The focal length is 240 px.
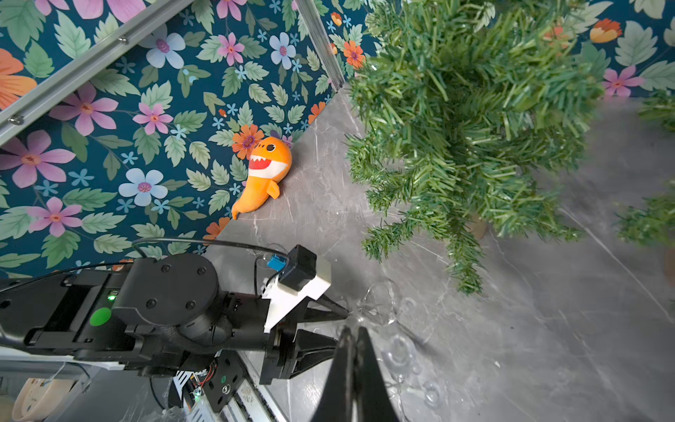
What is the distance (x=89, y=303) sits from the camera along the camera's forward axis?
9.14 inches

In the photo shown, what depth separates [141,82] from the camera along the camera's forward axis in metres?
0.51

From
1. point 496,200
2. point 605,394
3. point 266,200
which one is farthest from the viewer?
point 266,200

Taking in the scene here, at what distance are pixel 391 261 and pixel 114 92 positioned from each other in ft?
2.11

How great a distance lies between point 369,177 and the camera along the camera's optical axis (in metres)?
0.24

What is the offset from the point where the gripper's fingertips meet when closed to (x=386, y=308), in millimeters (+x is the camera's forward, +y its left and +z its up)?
(289, -62, -106)

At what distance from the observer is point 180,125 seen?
1.917 ft

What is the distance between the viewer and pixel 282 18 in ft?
2.22

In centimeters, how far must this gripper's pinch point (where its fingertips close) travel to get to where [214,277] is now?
17.6

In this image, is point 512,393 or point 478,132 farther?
point 512,393

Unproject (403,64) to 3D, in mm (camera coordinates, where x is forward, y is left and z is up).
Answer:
(159, -37, 89)

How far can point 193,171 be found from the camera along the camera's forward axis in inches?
24.97

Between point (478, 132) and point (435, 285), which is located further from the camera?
point (435, 285)

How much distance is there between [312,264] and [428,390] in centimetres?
23.2

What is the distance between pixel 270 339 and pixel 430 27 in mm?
306

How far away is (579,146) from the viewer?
21.8 cm

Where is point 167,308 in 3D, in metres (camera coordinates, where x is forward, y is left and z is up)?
(0.195, 0.150, -0.080)

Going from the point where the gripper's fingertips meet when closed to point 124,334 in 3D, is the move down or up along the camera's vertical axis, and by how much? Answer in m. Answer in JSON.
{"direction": "down", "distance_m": 0.067}

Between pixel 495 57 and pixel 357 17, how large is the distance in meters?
0.61

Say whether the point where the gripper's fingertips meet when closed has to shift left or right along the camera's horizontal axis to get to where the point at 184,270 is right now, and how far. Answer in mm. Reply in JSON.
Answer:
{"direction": "left", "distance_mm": 150}

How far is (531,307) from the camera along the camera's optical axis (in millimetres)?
315

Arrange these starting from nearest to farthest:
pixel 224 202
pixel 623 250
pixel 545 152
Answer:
1. pixel 545 152
2. pixel 623 250
3. pixel 224 202

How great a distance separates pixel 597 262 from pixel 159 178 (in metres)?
0.86

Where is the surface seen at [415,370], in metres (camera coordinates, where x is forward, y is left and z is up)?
(0.328, -0.093, -0.213)

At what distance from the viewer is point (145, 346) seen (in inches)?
9.03

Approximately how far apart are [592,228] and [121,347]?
584 millimetres
